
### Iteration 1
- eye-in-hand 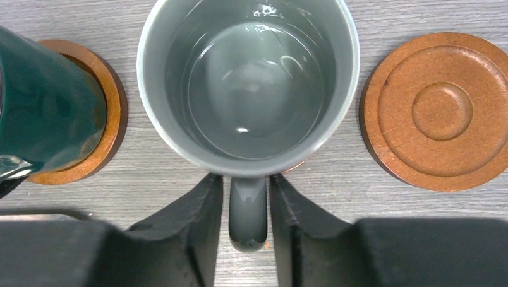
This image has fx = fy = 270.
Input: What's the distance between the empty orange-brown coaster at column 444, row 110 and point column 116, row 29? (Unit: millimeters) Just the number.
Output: 250
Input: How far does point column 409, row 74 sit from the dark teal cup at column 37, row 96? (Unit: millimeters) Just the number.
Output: 224
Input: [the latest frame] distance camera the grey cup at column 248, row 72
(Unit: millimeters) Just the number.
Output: 154

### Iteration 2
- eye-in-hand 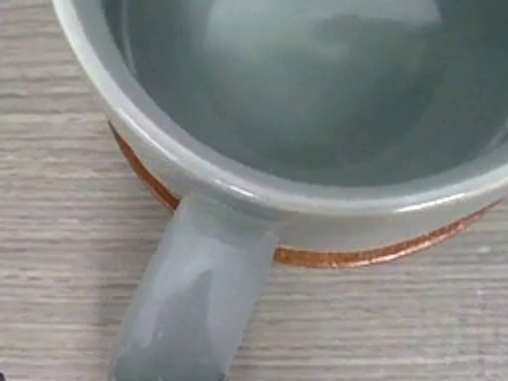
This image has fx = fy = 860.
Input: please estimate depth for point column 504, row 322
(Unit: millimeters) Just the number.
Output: 211
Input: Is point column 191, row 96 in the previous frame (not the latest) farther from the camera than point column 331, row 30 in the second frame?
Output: no
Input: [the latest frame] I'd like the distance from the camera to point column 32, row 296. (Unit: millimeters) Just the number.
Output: 212
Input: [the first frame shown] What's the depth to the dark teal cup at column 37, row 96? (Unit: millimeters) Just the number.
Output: 133
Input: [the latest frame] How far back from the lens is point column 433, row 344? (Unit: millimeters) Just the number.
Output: 210
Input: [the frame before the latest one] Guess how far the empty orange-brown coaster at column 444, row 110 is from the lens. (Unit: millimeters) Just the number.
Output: 191
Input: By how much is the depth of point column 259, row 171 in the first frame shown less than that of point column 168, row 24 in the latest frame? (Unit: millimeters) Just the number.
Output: 97
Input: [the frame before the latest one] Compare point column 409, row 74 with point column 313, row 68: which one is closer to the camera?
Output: point column 313, row 68
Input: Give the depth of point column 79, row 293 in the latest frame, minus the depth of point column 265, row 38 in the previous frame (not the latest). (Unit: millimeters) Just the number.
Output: 67
